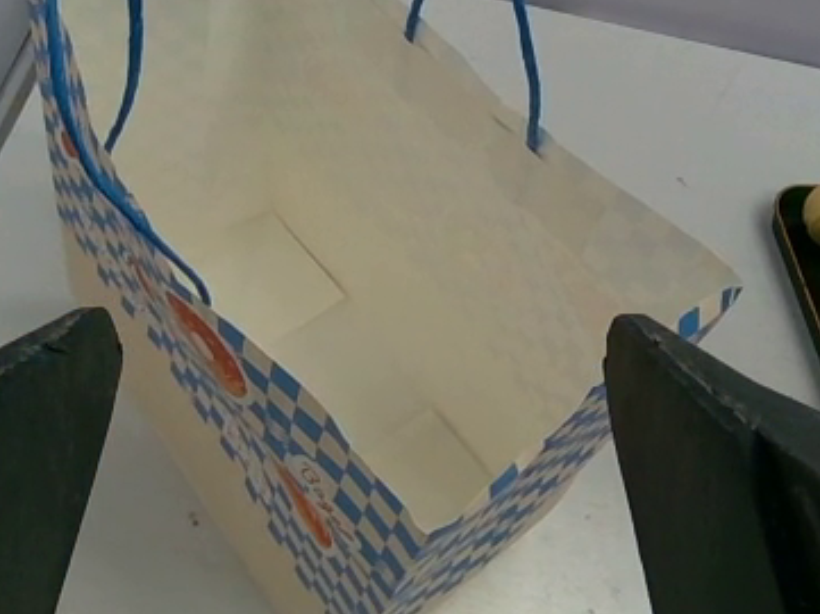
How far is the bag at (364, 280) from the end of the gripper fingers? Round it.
17 in
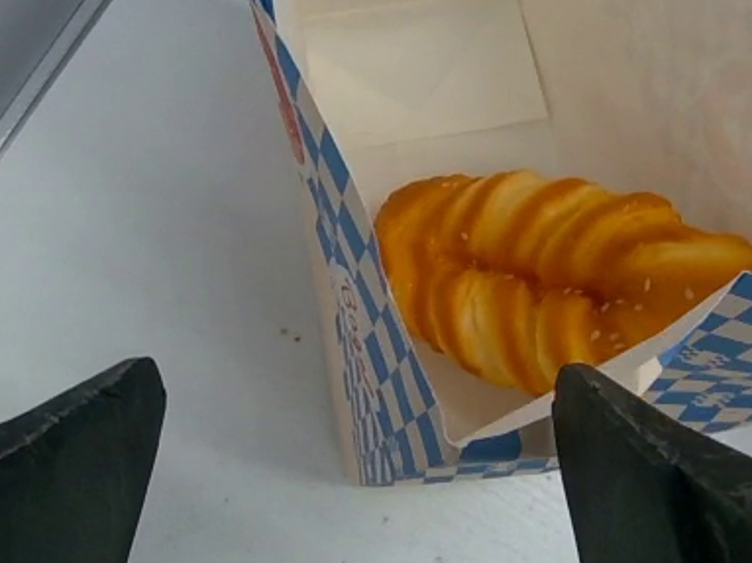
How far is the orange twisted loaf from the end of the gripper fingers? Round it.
8 in
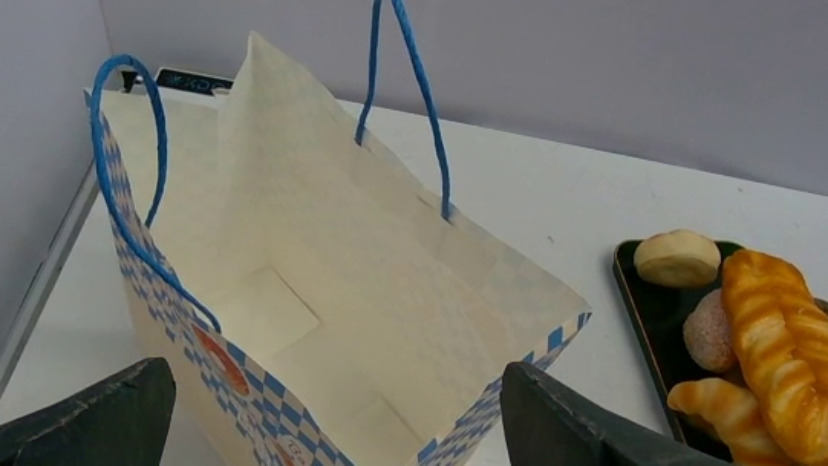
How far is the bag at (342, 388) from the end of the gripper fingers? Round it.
16 in
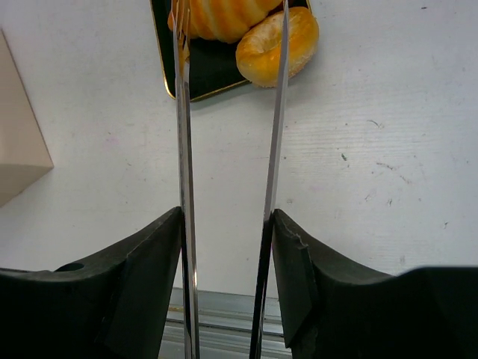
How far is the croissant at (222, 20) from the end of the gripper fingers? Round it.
9 in
